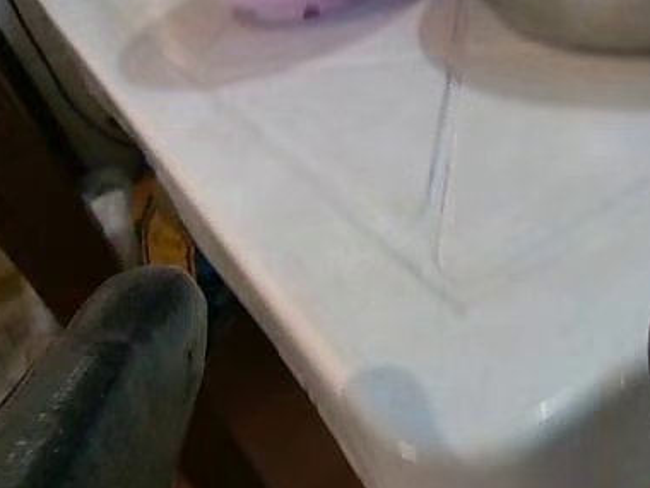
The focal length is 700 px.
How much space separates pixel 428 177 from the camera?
0.596 feet

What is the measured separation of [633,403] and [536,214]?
51 mm

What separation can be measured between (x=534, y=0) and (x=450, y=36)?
41 millimetres

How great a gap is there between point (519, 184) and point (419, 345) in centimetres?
5.5

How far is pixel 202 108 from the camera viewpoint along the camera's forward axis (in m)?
0.257

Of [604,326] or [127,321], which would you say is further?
[604,326]

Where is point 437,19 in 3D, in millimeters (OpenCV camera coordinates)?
(41, -81, 254)

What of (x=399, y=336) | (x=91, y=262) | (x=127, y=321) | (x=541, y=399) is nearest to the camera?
(x=127, y=321)

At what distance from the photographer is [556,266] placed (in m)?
0.142

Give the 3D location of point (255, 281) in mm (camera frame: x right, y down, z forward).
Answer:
(-17, 10, 176)

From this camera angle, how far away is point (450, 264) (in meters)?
0.152

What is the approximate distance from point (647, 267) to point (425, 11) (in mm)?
160

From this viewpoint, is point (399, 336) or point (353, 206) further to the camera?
point (353, 206)

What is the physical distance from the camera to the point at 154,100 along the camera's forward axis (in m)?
0.278

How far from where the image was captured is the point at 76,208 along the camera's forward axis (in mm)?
519

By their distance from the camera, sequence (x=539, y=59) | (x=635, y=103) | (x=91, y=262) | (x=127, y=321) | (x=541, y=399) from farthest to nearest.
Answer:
(x=91, y=262) → (x=539, y=59) → (x=635, y=103) → (x=541, y=399) → (x=127, y=321)

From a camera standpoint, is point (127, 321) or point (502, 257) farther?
point (502, 257)

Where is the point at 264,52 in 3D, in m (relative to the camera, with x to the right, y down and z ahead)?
(-0.023, -0.075, 0.278)

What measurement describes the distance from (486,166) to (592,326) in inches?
2.45

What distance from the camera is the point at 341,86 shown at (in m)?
0.237

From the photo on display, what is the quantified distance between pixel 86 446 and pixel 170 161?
182 millimetres

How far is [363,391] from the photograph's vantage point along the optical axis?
0.436 ft

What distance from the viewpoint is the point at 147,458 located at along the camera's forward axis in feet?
0.265
